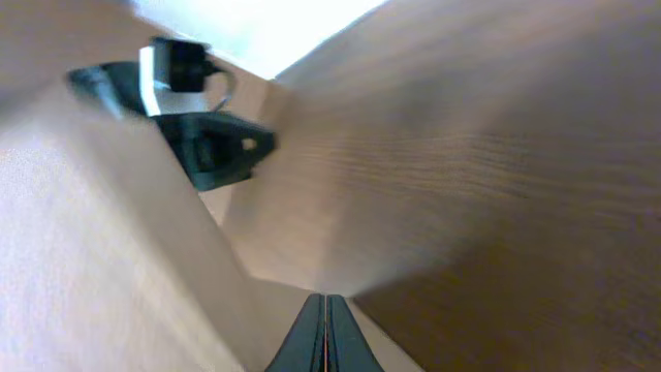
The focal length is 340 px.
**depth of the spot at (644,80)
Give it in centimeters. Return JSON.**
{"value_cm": 16.1}

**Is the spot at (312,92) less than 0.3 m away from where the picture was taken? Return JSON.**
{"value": false}

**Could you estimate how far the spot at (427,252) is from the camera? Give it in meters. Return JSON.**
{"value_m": 0.247}

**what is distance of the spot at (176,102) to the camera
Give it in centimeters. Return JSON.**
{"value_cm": 29.0}

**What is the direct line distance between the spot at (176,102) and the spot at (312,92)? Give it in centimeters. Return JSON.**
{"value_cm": 33.7}

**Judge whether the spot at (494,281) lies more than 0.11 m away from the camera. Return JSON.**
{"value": true}

